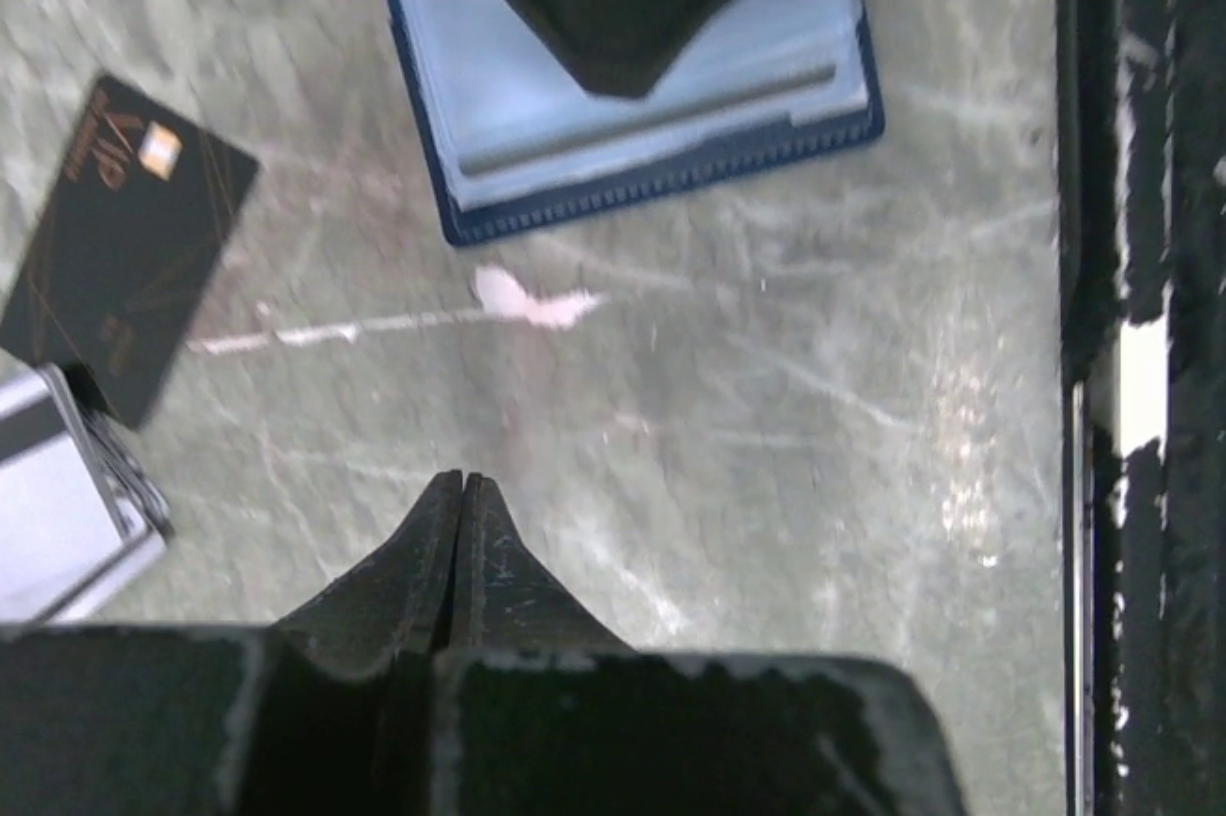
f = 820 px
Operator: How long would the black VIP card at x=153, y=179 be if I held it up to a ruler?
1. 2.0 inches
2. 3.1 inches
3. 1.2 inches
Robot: 2
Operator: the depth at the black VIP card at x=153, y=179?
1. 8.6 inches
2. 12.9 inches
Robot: 1
